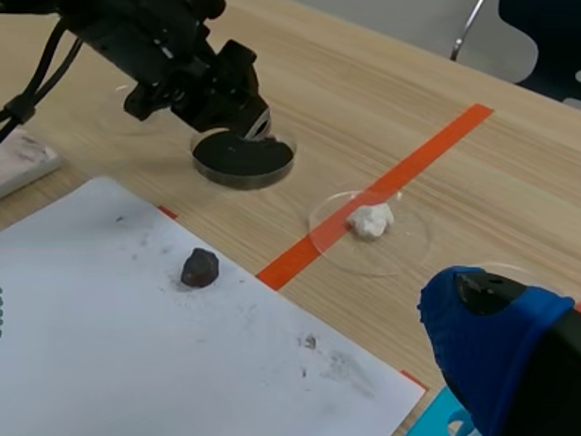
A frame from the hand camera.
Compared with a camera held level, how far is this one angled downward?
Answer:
42°
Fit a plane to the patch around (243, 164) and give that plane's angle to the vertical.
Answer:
86°
